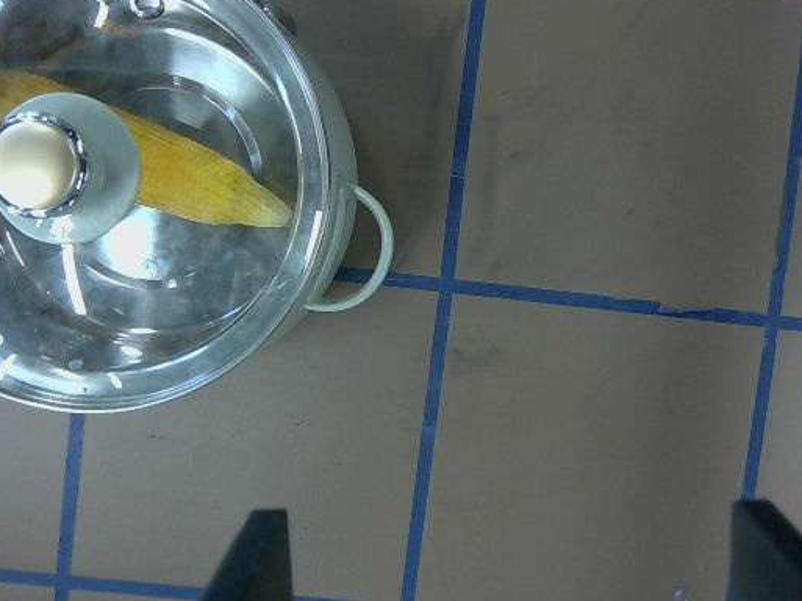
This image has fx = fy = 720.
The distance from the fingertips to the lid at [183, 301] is 32 centimeters.
